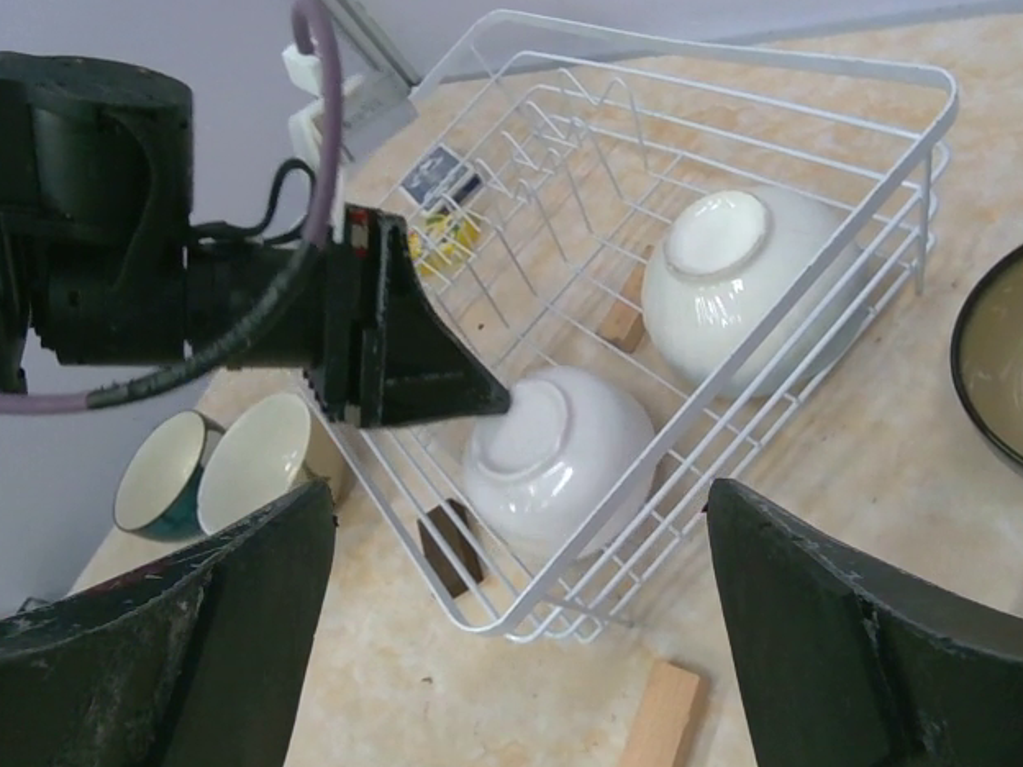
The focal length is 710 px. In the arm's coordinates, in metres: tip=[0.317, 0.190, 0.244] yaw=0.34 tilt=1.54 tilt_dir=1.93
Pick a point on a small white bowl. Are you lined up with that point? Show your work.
Small white bowl: pixel (551, 453)
Where the gripper would land if it went straight down: (801, 727)
Gap right in the image ≈ -0.074 m
Gap up in the image ≈ 0.118 m
Image right, in the arm's axes = (cos(yaw), sin(yaw)) = (cos(0.34), sin(0.34)) = (0.943, 0.333)
Image up, in the arm's axes = (-sin(yaw), cos(yaw)) = (-0.333, 0.943)
Move = gap right * image right + gap up * image up = -0.074 * (0.943, 0.333) + 0.118 * (-0.333, 0.943) = (-0.109, 0.087) m
New position = tip + move = (0.317, 0.190) + (-0.109, 0.087) = (0.208, 0.277) m
Distance to move = sqrt((-0.109)^2 + 0.087^2) = 0.139 m
Lined up (within 0.02 m)? 0.139 >= 0.02, so no
